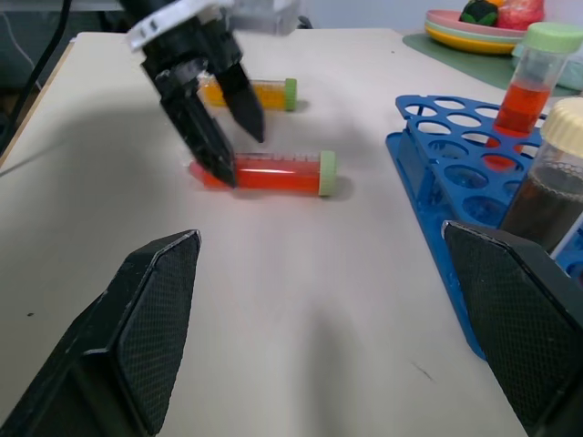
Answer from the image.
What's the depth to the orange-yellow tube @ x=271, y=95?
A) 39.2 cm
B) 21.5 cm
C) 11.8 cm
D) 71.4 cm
A
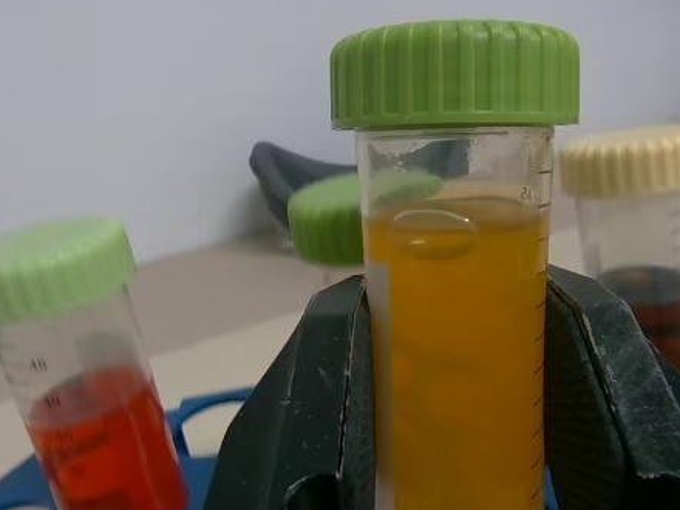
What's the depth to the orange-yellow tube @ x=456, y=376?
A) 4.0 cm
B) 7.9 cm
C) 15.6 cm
B
